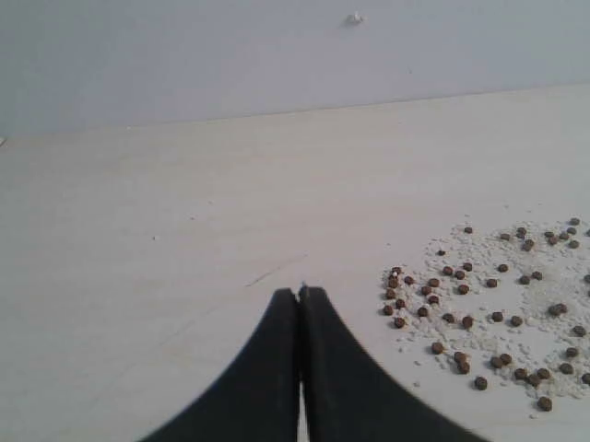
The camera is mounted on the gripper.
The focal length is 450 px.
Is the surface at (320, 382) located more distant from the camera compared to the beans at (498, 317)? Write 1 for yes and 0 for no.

0

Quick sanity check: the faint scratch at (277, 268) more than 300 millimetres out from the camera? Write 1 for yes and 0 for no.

1

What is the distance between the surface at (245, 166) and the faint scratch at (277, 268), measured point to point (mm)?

The faint scratch at (277, 268) lies at a distance from the surface at (245, 166) of about 195 millimetres.

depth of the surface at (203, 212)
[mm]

The surface at (203, 212) sits 481 millimetres from the camera.

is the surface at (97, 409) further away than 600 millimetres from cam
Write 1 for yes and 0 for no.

0

